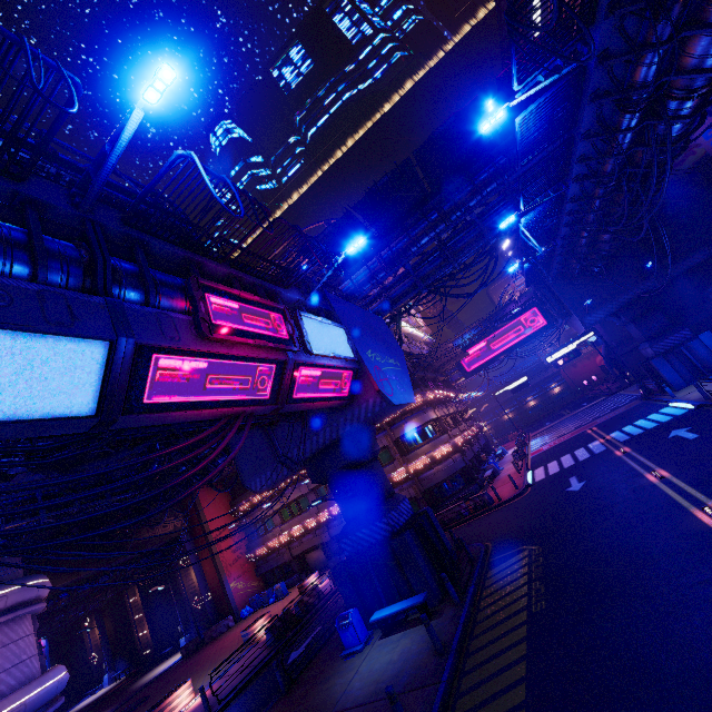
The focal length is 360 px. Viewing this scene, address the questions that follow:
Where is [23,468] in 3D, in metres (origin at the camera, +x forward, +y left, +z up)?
(13.19, 12.30, -4.18)

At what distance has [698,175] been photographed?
2762 cm

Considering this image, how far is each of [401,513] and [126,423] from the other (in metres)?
13.0

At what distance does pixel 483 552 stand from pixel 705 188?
32310 mm

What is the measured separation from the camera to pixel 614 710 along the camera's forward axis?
628 cm

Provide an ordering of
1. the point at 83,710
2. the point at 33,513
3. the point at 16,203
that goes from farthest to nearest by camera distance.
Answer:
the point at 83,710 > the point at 33,513 > the point at 16,203

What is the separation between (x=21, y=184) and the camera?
20.9ft

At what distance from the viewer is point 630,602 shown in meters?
8.59

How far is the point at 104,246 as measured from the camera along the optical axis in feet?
23.6

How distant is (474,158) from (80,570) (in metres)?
25.6

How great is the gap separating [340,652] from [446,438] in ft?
64.5

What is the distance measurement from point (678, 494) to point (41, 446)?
709 inches

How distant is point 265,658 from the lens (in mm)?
18438

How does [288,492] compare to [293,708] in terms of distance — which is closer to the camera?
[293,708]

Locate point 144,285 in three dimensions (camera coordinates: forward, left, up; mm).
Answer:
(7867, 4683, 1561)

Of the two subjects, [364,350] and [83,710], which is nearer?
[364,350]

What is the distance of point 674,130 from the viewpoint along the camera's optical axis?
41.8 feet

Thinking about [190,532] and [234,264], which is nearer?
[234,264]

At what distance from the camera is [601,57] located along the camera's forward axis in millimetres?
10039

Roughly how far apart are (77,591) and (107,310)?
116 ft

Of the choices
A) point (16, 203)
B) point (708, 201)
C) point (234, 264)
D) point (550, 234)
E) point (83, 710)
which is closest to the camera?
point (16, 203)

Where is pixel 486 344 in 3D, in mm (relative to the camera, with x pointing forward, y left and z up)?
(50906, -18692, 1670)

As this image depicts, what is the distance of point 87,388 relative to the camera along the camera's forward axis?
6.15 metres
